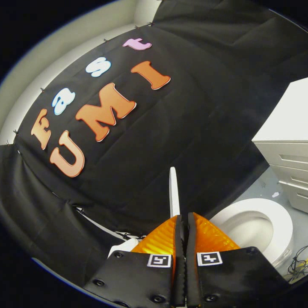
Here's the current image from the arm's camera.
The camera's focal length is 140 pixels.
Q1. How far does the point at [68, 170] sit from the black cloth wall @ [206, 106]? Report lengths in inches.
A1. Around 49.5 in, point to point.

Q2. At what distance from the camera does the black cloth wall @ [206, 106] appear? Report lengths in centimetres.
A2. About 93.8 cm.

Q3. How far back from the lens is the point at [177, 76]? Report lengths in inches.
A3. Maybe 36.2 in.

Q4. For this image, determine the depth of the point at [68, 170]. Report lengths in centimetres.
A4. The camera is 103.9 cm from the point at [68, 170].

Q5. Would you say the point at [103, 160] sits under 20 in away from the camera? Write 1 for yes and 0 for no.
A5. 0

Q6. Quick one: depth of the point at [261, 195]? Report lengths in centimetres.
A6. Somewhere near 81.7 cm.

